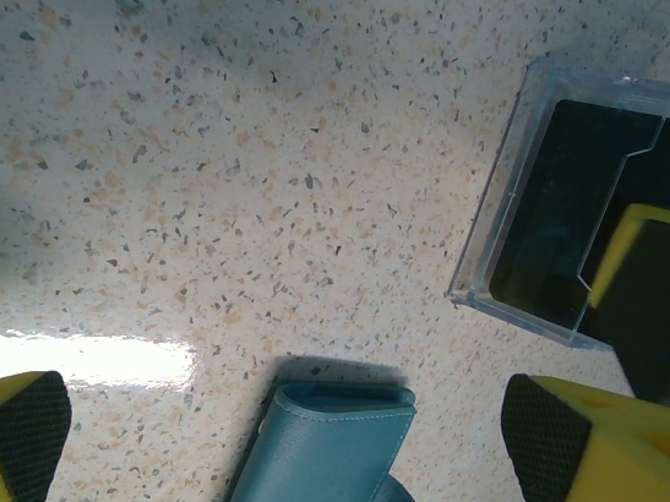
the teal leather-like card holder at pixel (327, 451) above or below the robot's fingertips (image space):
below
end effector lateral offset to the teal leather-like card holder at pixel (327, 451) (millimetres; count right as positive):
16
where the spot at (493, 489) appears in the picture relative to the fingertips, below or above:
below
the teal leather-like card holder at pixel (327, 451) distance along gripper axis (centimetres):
4.9
